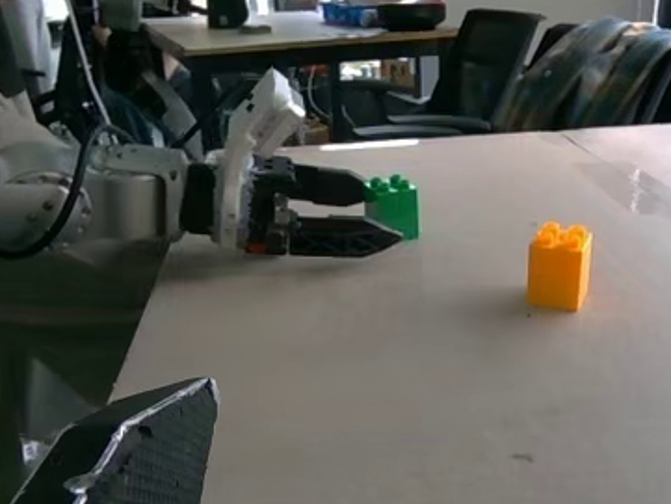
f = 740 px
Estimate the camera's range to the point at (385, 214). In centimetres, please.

51.9

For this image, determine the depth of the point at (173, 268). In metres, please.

0.504

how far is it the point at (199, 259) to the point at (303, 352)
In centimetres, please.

16.1

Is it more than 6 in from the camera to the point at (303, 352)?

yes

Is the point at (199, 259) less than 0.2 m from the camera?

no

